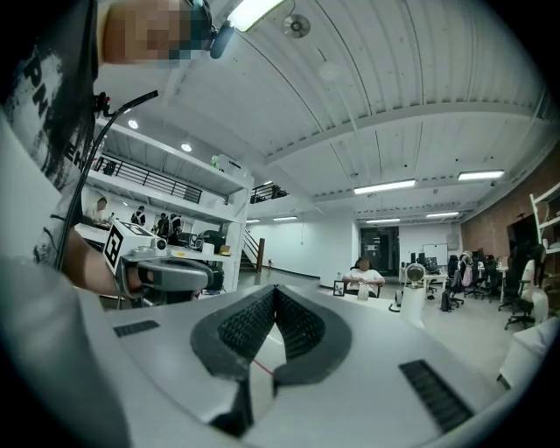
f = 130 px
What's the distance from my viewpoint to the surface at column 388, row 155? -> roughly 1.79 m
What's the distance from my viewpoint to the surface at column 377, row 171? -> roughly 2.26 m
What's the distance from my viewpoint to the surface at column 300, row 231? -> roughly 5.47 m
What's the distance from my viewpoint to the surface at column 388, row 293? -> roughly 3.24 m
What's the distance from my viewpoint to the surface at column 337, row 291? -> roughly 1.16 m
